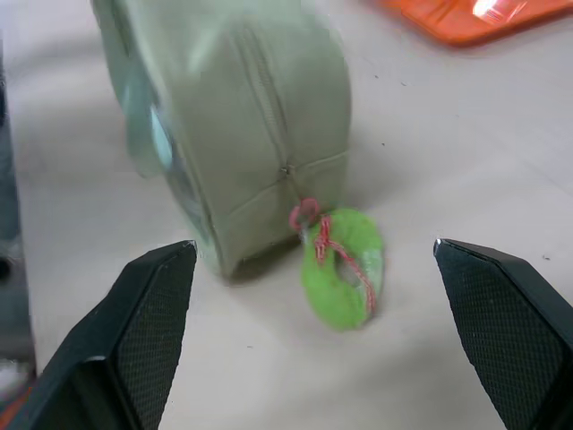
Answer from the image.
Of the point at x=513, y=314 and the point at x=195, y=72, the more distant from the viewpoint is the point at x=195, y=72.
Between the point at x=140, y=29 and the point at x=525, y=361, the one more in the foreground is the point at x=525, y=361.
The distance separating the point at x=500, y=289 and the point at x=525, y=361 is roughly 14 millimeters.
The camera depth at the point at x=500, y=289 is 73 millimeters.
In camera coordinates, the point at x=159, y=373 has a depth of 72 millimeters.
The distance between the lens and the point at x=526, y=275 is 72 millimeters.
